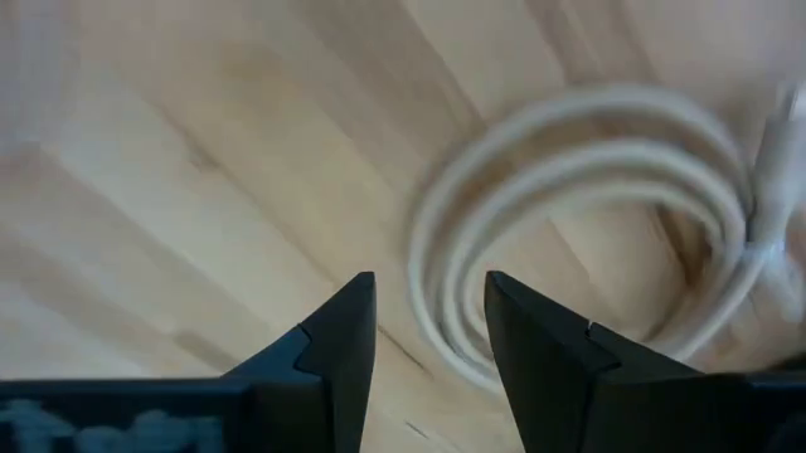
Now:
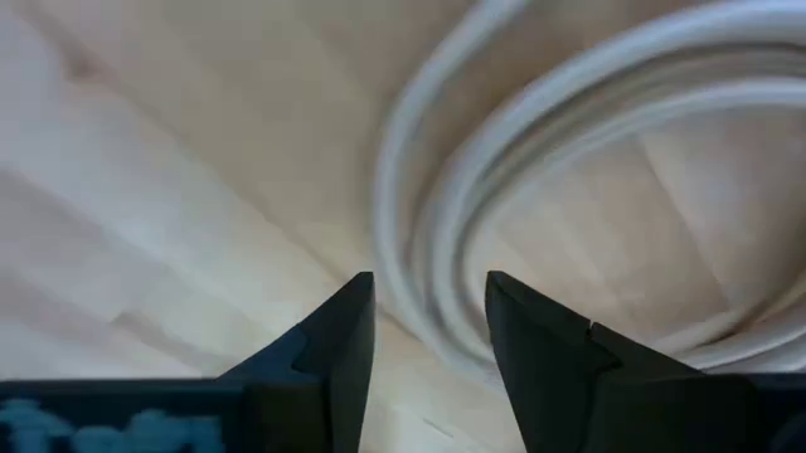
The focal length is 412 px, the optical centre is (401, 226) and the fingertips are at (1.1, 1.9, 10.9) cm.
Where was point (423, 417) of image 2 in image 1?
[405, 419]
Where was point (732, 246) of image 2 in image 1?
[620, 286]
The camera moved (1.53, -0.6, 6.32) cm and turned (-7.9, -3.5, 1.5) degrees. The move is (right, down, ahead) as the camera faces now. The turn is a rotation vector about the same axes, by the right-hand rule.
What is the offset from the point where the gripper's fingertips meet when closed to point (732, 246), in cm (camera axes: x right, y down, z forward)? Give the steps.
In image 1: (620, 286)
Lens distortion: small
Without the rotation = (620, 286) rotated by (7.9, 3.5, -1.5) degrees = (652, 224)
Shift in x = 652 - 732 = -80 px
Pixels from centre = 652 - 401 = 251 px
Depth = (focal length · move right - pixels from centre · move ahead) / shift = (412 · 1.53 - 251 · 6.32) / (-80) = (630.36 - 1586.32) / (-80) = -955.96 / (-80) = 11.9 cm
Right of the camera ≈ 9.7 cm
Down from the camera ≈ 0.6 cm
Offset = (right, down, depth) - fingertips = (9.7, 0.6, 11.9) - (1.1, 1.9, 10.9) = (8.6, -1.3, 1.0) cm
If I closed now, would that point be between the fingertips? no
